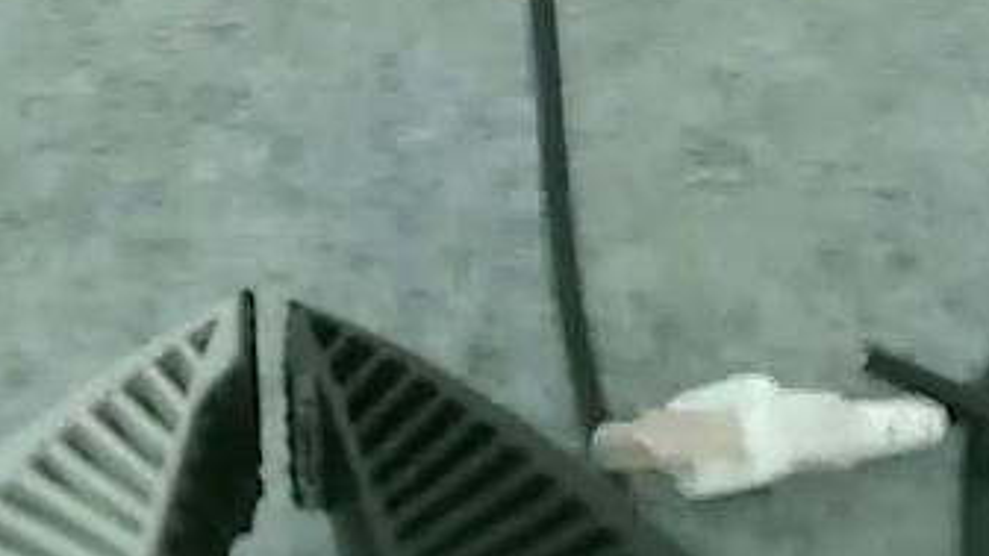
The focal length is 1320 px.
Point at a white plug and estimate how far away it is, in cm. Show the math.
Position in the image: (740, 433)
Edges: (754, 374), (779, 477)
Size in pixels = sqrt((779 - 754)^2 + (477 - 374)^2) = 106 px
Physical size: about 1.4 cm
Distance from the camera = focal length * physical size / size in pixels = 1320 * 1.4 / 106 = 17.4 cm
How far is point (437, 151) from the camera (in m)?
0.245
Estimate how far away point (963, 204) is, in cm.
25.0
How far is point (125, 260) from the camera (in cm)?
21.9
